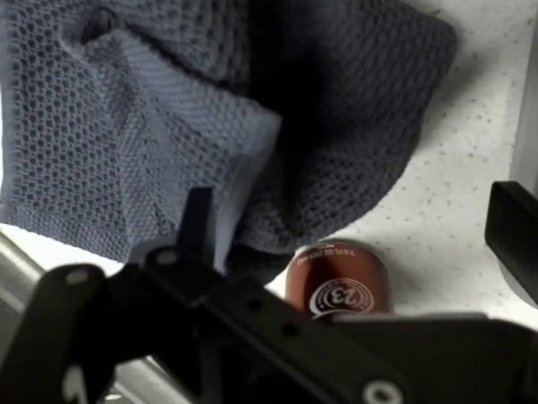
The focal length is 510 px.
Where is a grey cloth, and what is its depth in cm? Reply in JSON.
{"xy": [214, 68], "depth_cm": 15.9}
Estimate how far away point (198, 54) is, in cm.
15.8
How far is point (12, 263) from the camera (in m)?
0.307
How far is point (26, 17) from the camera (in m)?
0.203
